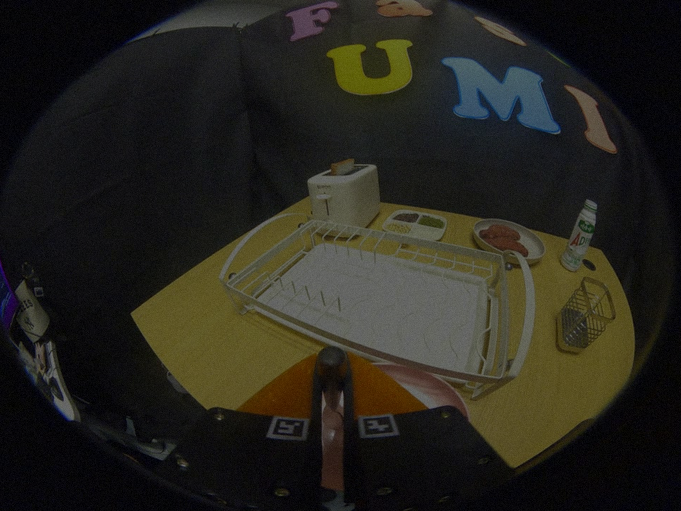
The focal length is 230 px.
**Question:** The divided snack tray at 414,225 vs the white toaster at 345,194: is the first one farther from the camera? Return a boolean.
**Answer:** True

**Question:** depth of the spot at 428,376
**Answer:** The spot at 428,376 sits about 0.204 metres away.

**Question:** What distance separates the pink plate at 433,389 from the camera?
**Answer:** Roughly 0.198 metres from the viewpoint.

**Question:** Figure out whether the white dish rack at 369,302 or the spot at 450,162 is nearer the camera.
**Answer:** the white dish rack at 369,302

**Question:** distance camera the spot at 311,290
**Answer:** Depth: 0.404 metres.

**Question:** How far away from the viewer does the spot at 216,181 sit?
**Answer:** Looks like 0.860 metres.

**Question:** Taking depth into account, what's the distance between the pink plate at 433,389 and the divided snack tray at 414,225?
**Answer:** Straight line: 0.484 metres.

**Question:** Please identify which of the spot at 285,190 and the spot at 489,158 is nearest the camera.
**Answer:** The spot at 489,158 sits closer.

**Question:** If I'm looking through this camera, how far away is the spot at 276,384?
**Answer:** It's about 0.094 metres away.

